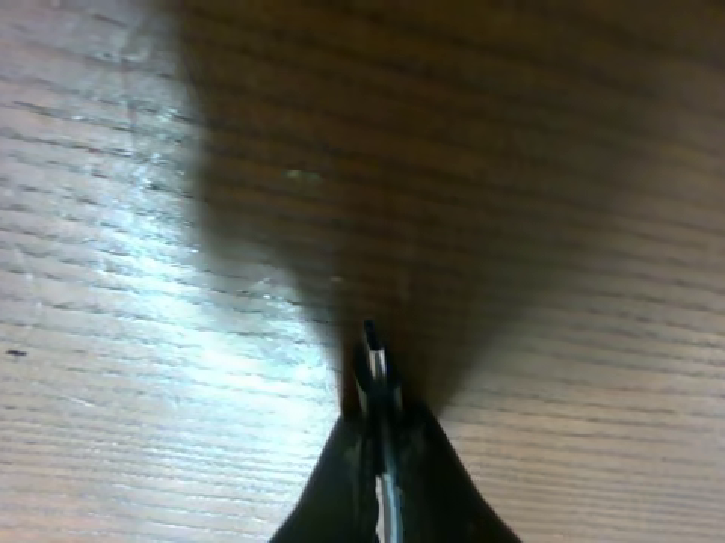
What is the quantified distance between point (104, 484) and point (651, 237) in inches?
4.48

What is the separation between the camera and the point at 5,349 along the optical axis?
80 millimetres

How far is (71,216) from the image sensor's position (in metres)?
0.067

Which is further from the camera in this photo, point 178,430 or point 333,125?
point 178,430

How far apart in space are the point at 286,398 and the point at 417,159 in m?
0.050

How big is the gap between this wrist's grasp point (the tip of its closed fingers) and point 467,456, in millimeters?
22

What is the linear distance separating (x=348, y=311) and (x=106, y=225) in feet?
0.120

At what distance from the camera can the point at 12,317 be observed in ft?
0.250

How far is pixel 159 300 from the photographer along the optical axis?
7.6 cm

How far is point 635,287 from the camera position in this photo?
76mm

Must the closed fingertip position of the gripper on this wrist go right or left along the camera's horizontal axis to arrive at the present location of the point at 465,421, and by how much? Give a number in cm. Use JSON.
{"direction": "right", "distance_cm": 1.9}

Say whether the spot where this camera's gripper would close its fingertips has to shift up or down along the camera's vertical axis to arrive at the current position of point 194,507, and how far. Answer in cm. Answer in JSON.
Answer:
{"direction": "down", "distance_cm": 1.8}

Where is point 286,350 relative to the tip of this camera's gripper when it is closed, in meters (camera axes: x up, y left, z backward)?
(0.021, 0.014, 0.013)

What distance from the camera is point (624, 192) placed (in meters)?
0.067

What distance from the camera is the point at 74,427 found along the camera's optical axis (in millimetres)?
92

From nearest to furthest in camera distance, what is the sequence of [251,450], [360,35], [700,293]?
[360,35] → [700,293] → [251,450]

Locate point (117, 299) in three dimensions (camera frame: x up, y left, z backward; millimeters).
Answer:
(-4, 37, -75)

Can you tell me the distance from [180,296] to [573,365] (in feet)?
0.221

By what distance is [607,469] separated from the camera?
106 mm

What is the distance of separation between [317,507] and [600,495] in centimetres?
8.0

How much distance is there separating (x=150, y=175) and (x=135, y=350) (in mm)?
33

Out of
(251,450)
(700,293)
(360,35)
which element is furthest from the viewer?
(251,450)

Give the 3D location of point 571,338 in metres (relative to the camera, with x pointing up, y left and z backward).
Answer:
(-0.011, -0.035, -0.082)

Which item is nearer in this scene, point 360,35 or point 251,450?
point 360,35

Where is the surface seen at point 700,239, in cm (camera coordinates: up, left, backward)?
(0.5, -5.0, -7.1)

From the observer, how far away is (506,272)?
74 mm

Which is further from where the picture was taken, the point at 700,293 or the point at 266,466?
the point at 266,466
